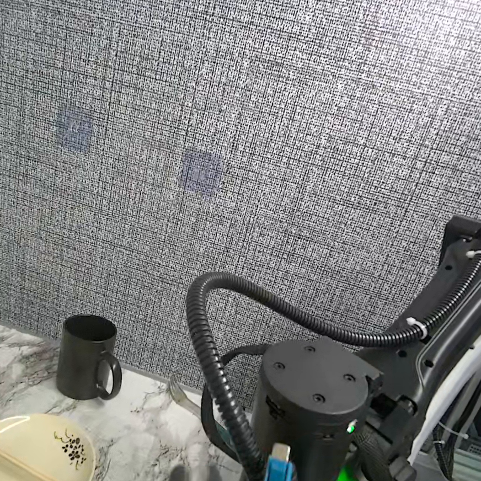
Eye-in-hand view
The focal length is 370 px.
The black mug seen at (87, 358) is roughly 8cm across.
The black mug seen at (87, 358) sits 53cm from the camera.
